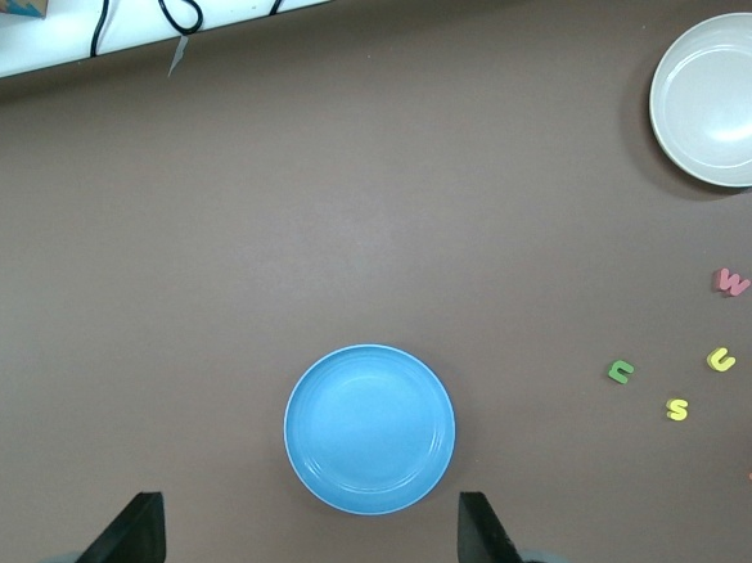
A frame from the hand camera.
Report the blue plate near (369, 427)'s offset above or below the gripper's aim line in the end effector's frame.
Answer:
10.9 cm down.
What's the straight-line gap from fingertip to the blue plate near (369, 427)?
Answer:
43.5 cm.
